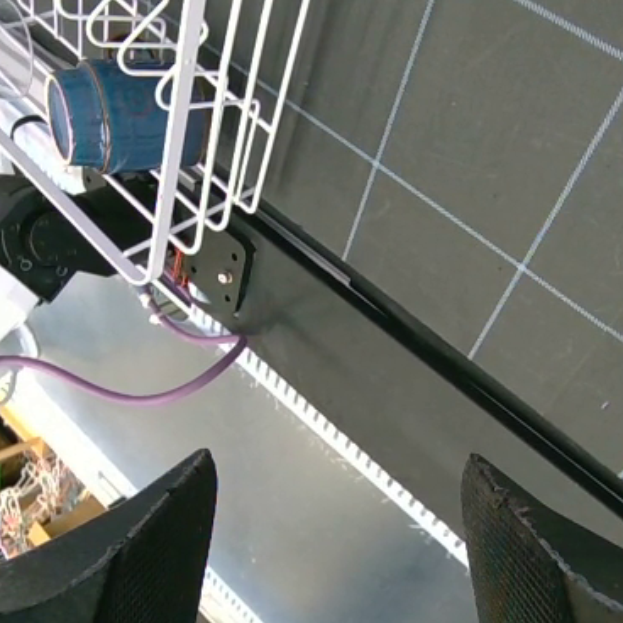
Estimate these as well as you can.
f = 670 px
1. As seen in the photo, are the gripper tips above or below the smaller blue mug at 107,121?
Below.
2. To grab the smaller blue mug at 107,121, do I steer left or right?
Left.
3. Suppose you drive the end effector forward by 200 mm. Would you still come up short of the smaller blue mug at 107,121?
Yes.
